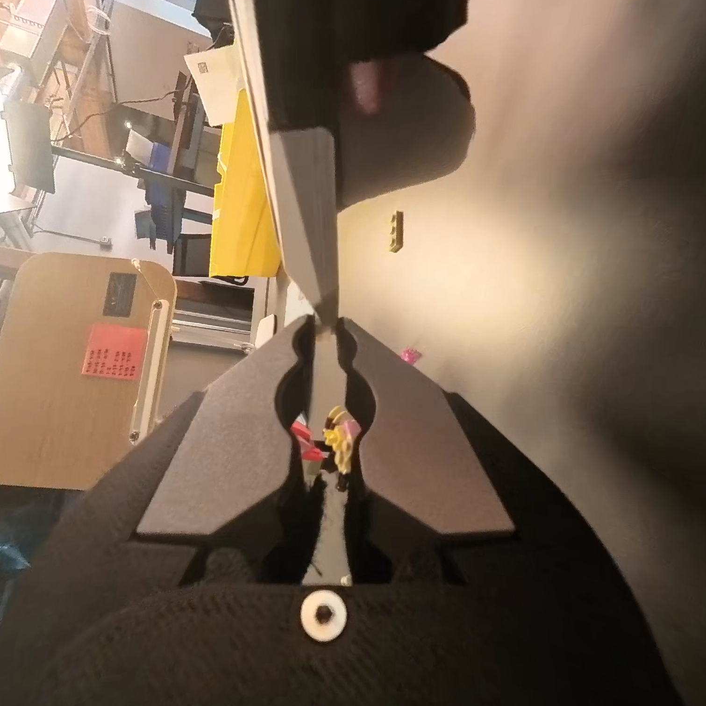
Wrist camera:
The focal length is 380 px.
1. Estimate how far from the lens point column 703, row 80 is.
Close to 3.9 in.
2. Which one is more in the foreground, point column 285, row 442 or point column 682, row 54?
point column 285, row 442
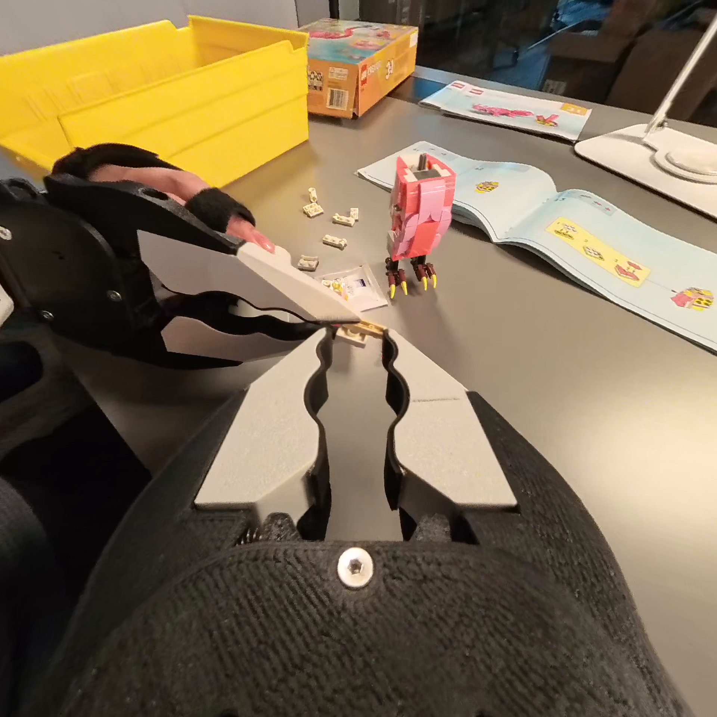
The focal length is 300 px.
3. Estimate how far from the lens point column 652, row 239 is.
Close to 11.2 in.
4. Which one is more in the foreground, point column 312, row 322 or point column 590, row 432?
point column 312, row 322
